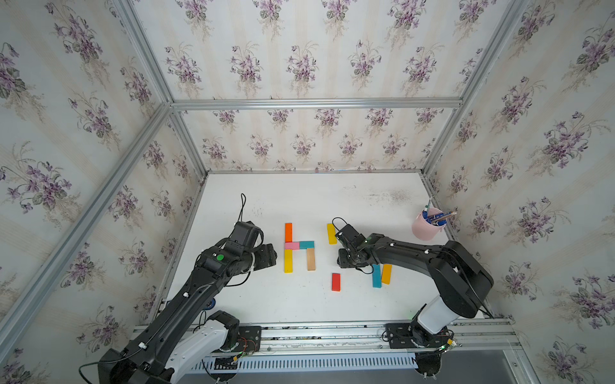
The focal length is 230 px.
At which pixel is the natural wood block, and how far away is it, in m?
(311, 255), 0.925 m
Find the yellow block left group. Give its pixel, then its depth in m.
(288, 253), 0.933 m
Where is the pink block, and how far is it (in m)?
(288, 244), 0.963 m
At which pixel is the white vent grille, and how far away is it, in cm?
(201, 364), 70.3 cm
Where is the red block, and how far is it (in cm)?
(335, 277), 86.9 cm
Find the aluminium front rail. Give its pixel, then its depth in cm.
(472, 335), 77.2 cm
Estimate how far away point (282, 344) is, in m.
0.742
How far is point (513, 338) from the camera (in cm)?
75.9
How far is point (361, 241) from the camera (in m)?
0.724
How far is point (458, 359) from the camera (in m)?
0.723
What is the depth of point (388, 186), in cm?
118.9
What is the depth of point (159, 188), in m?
0.924
